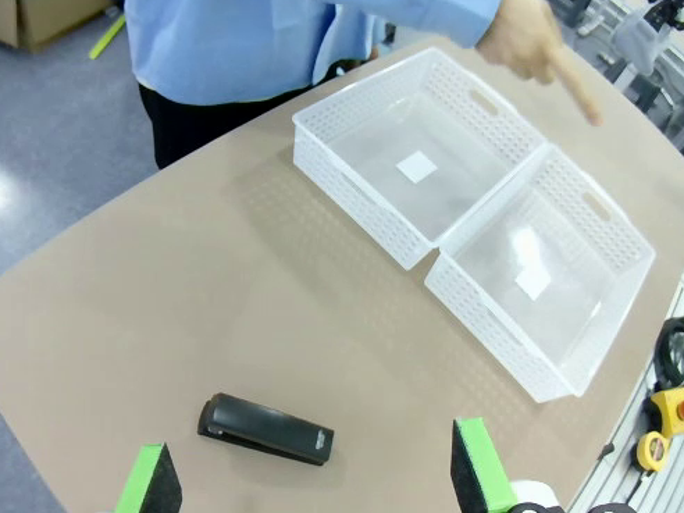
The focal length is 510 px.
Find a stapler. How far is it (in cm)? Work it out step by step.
Position in the image: (266, 431)
Edges: (202, 411), (331, 447)
Span in the image = sqrt((331 - 202)^2 + (447 - 411)^2) = 134 px
True span: about 11.7 cm
Depth = focal length * true span / span in the image = 510 * 11.7 / 134 = 44.5 cm
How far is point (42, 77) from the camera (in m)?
1.825
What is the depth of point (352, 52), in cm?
71.9
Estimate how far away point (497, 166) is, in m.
0.652
